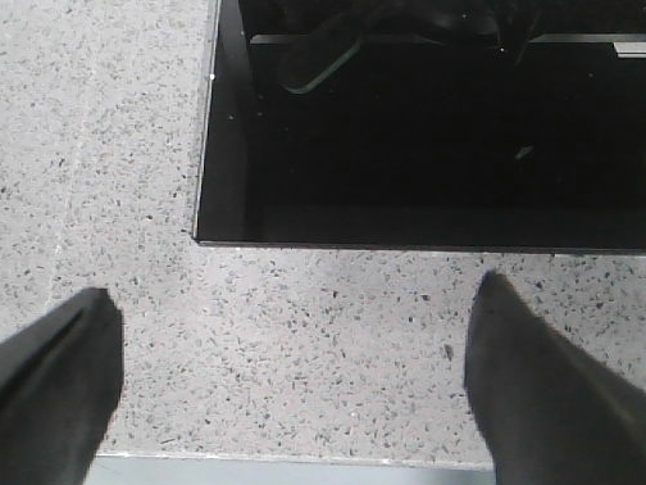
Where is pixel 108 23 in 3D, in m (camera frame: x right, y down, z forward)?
(-0.112, -0.114, 0.322)

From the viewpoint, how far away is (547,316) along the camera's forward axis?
26.8 centimetres

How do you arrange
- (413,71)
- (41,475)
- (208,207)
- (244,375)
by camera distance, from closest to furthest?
1. (41,475)
2. (244,375)
3. (208,207)
4. (413,71)

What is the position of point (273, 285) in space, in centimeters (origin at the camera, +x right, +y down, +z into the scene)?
(-2.1, 1.8, 27.3)

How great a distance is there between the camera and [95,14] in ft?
1.063

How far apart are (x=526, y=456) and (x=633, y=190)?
220 mm

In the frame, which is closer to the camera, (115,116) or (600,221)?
(600,221)

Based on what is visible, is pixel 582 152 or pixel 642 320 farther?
pixel 582 152

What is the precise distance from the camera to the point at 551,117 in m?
0.295

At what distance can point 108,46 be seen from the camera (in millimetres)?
317

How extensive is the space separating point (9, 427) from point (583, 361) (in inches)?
2.91

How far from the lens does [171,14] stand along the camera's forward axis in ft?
1.062

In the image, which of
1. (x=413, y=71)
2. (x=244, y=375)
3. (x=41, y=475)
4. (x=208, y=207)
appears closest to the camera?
(x=41, y=475)

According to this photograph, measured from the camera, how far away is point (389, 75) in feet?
1.000

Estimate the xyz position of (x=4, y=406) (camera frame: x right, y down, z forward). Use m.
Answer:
(-0.037, 0.019, 0.075)

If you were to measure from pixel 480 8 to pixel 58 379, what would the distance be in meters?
0.290

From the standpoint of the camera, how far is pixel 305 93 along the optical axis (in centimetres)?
30.2

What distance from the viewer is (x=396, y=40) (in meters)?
0.311

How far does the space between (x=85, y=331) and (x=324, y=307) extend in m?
0.176

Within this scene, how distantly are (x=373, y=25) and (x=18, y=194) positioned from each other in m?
0.190

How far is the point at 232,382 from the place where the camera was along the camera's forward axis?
10.23 inches

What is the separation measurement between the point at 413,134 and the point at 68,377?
8.94 inches

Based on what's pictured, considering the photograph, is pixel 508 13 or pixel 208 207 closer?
pixel 208 207
